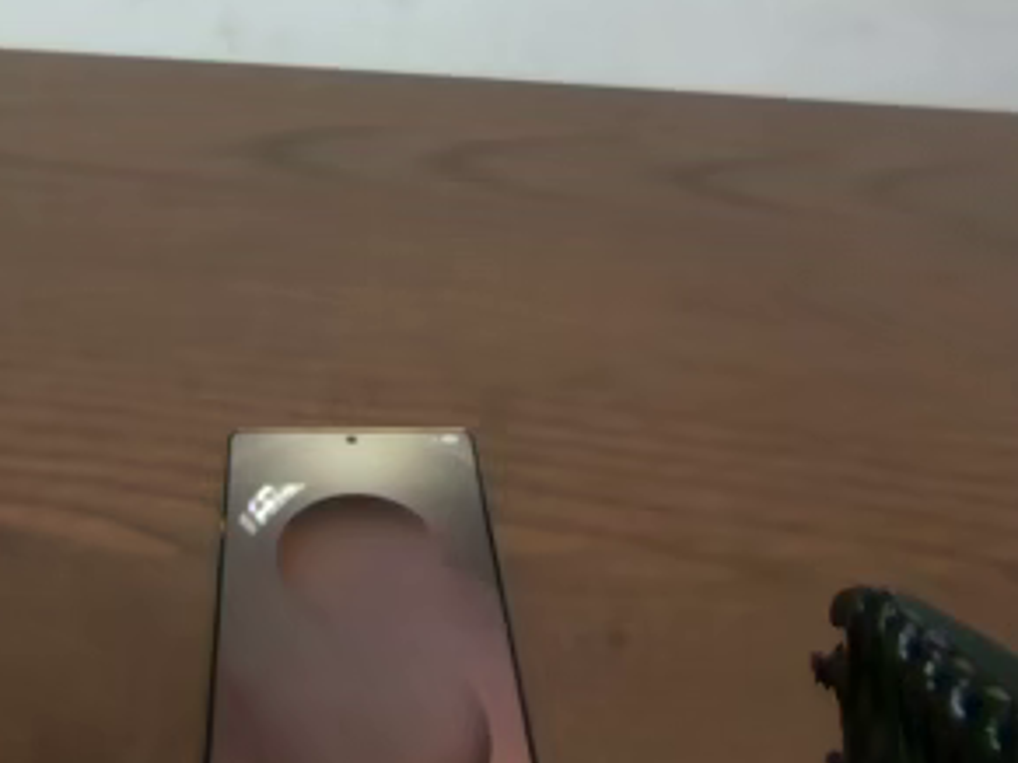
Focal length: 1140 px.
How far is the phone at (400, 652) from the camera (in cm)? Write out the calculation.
True size ≈ 7.6 cm
Opposite edges: (215, 652), (512, 652)
Size in the image = 512 − 215 = 297 px
Depth = focal length × true size / size in the image = 1140 × 7.6 / 297 = 29.2 cm
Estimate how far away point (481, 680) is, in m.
0.283
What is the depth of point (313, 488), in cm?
33.2
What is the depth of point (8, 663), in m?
0.286
